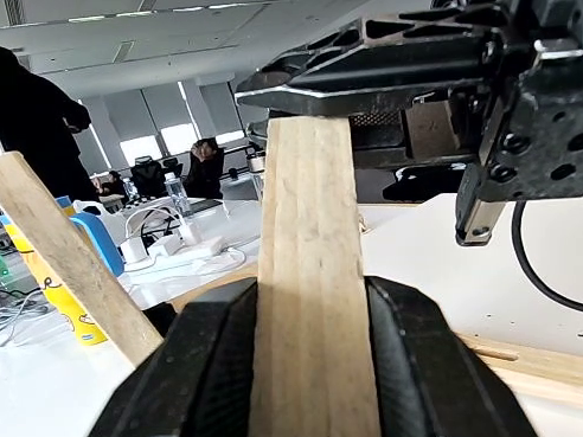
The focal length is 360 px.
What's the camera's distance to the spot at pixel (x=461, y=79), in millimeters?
114mm
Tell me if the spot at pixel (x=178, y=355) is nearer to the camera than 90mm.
Yep
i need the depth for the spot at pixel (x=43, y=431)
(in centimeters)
35.0cm
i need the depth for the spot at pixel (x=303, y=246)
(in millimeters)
95mm
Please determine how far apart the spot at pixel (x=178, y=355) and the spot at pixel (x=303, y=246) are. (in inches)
1.8in
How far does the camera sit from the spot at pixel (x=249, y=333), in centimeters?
7.9cm
